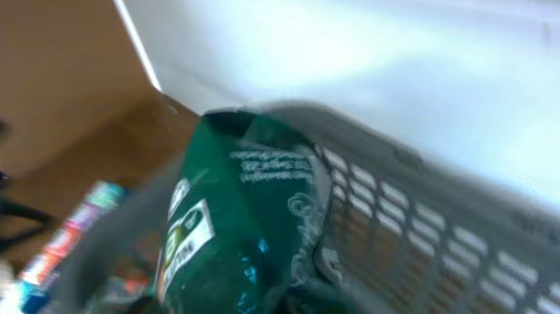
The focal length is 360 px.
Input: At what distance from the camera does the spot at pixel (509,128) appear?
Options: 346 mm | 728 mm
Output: 346 mm
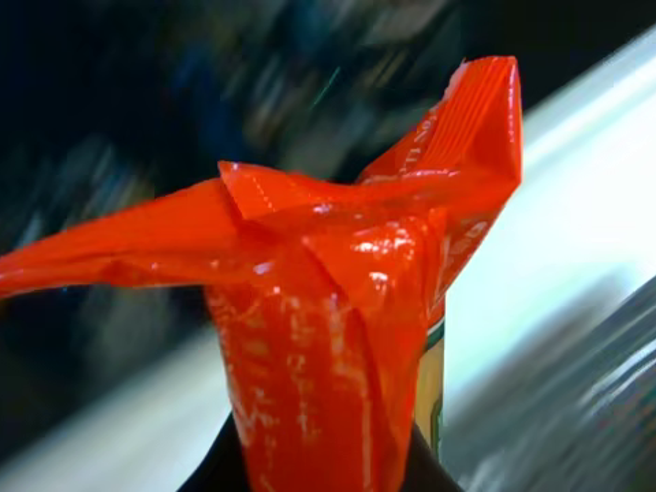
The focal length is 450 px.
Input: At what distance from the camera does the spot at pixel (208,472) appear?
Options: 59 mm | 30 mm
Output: 59 mm
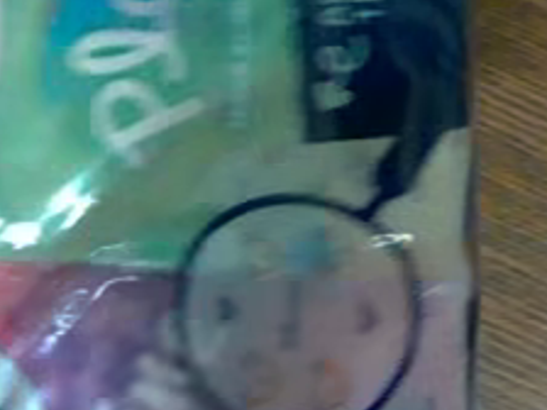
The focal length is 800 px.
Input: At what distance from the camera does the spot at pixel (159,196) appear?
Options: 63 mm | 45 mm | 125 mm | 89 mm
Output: 89 mm
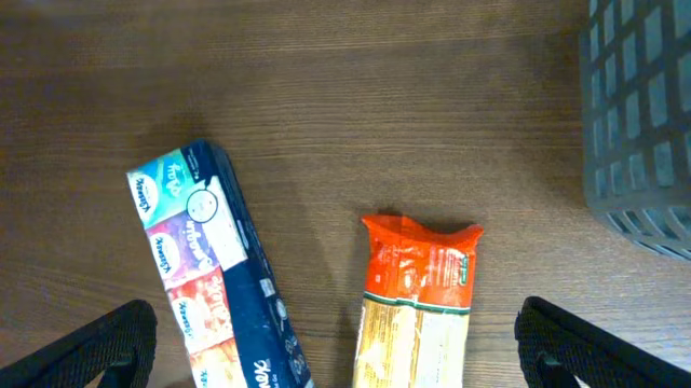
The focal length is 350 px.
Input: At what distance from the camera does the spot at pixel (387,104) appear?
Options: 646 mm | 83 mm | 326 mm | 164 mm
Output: 326 mm
